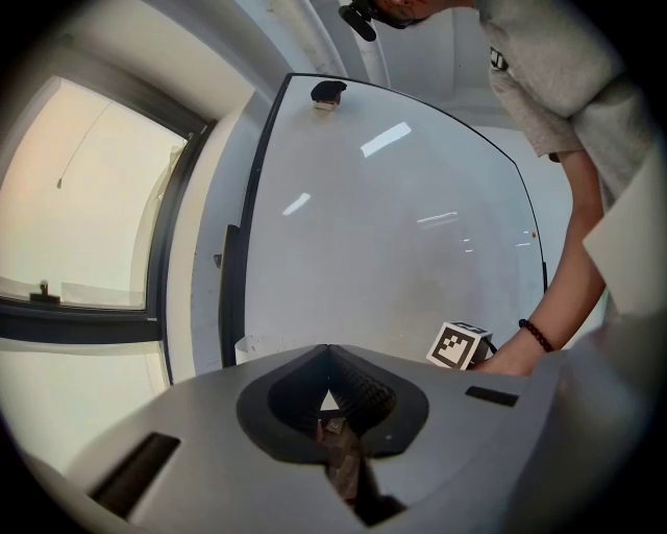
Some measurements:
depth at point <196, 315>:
0.28 m
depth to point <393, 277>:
0.26 m
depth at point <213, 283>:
0.32 m
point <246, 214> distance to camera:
0.24 m
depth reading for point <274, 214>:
0.25 m
